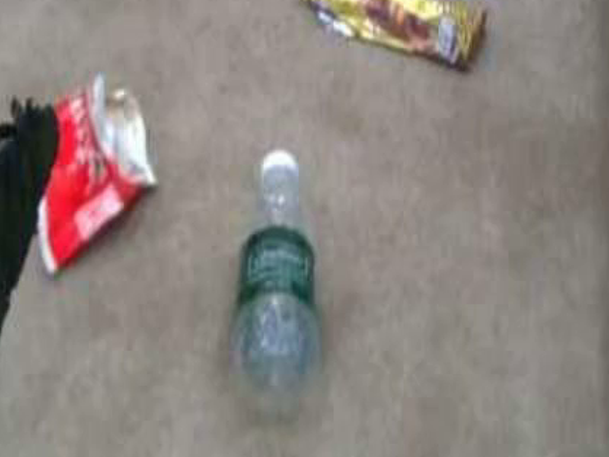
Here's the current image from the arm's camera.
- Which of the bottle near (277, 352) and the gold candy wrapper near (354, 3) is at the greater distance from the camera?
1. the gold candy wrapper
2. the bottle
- 1
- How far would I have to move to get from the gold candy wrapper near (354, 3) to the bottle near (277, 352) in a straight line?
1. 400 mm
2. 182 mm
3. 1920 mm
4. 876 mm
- 1
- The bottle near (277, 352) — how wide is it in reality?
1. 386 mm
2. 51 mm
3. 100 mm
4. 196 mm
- 2
